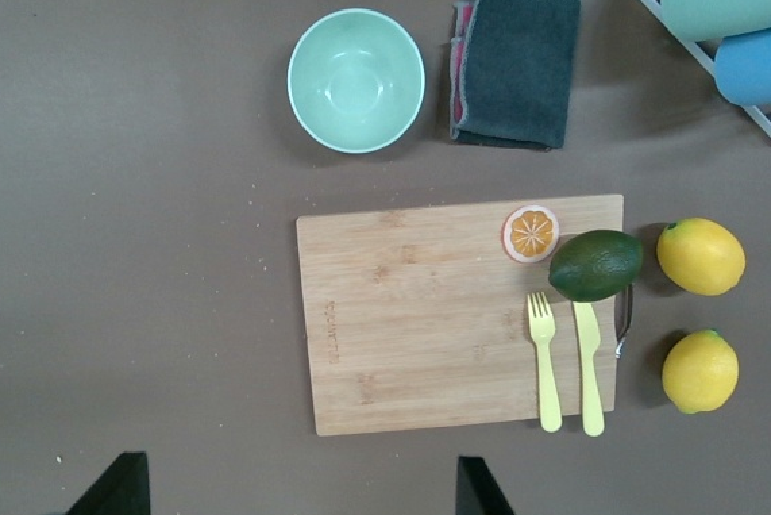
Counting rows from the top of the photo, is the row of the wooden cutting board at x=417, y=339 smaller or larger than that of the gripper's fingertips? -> smaller
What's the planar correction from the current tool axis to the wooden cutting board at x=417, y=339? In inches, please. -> right by 3.7 in, down by 2.0 in
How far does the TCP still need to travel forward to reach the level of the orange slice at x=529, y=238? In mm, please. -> approximately 369 mm
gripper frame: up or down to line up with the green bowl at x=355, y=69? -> up
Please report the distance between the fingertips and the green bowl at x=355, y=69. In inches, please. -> approximately 16.3 in
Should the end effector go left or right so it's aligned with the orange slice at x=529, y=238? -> right
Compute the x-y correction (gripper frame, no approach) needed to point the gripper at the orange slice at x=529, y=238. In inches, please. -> right by 8.0 in, up by 2.2 in
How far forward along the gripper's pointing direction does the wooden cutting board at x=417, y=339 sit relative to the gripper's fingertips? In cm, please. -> approximately 38.3 cm
